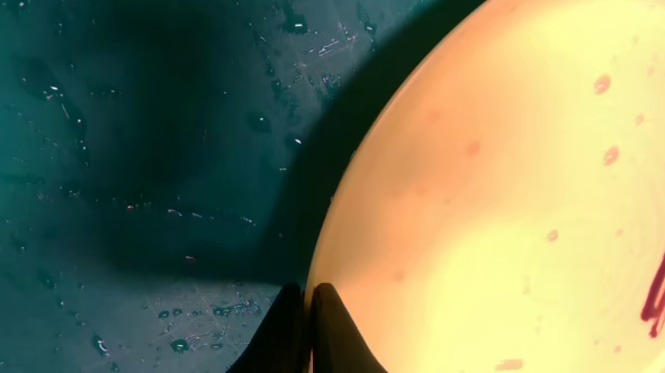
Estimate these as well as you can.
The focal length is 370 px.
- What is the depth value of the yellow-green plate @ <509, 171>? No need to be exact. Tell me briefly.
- Roughly 12 cm from the viewpoint.
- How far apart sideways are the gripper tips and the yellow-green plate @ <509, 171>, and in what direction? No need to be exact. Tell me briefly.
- Just about 7 cm right.
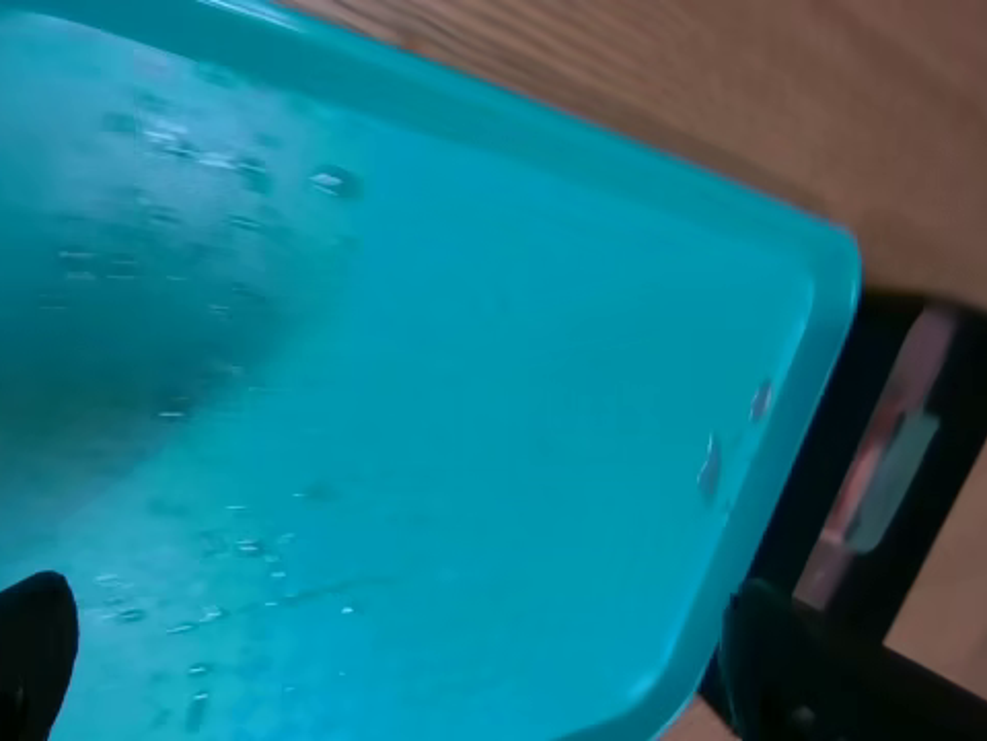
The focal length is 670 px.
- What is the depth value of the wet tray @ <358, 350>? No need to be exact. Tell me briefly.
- Roughly 21 cm from the viewpoint.
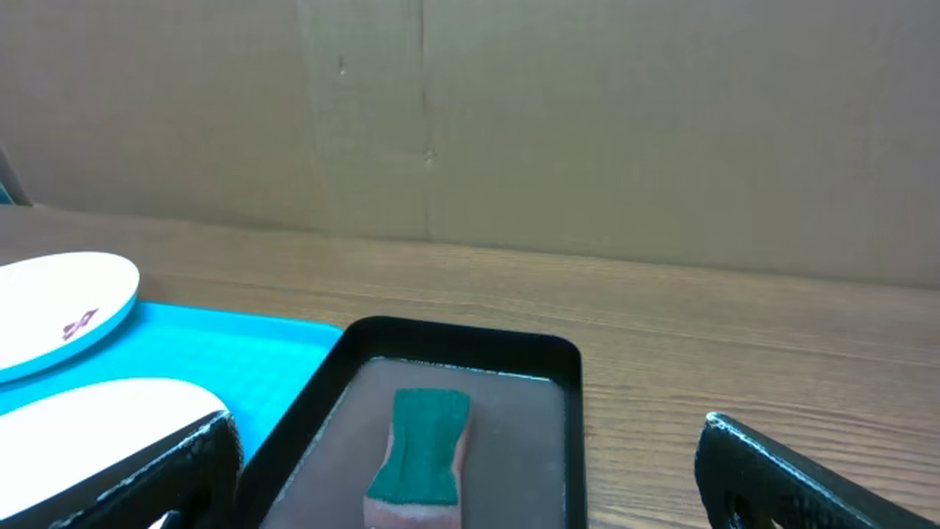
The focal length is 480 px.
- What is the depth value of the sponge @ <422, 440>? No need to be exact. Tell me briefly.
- Roughly 30 cm from the viewpoint.
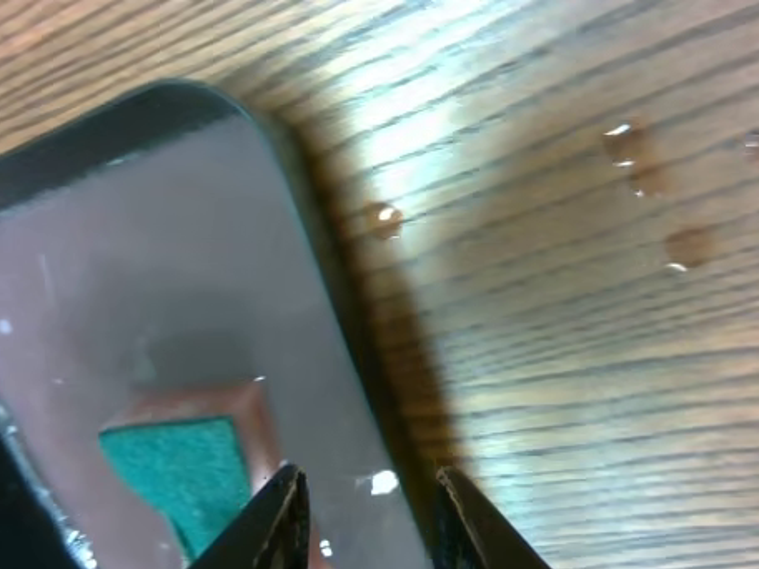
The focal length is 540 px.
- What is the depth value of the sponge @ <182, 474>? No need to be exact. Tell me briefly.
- Roughly 18 cm from the viewpoint.
